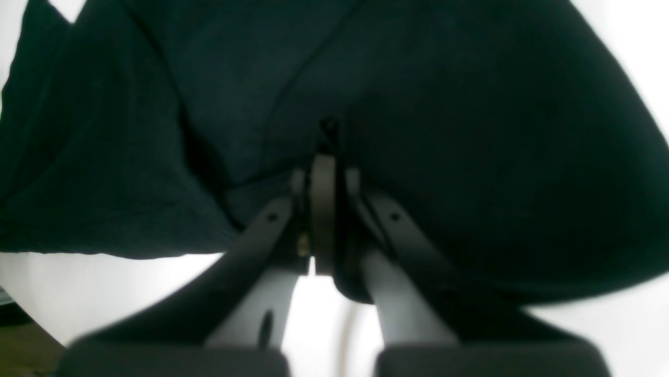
depth to the surface at (563, 318): 10 centimetres
the surface at (153, 314) camera range: 5 centimetres
the surface at (312, 108) depth value: 14 centimetres
